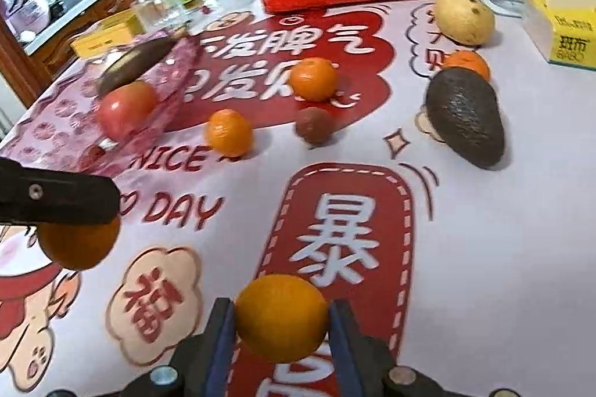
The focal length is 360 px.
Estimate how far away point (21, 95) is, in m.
1.095
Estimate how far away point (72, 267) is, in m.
0.128
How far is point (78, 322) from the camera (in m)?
0.237
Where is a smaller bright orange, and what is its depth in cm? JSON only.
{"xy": [462, 58], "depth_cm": 25.1}
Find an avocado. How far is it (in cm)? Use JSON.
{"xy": [462, 108], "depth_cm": 21.0}
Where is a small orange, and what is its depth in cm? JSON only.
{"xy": [313, 76], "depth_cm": 29.3}
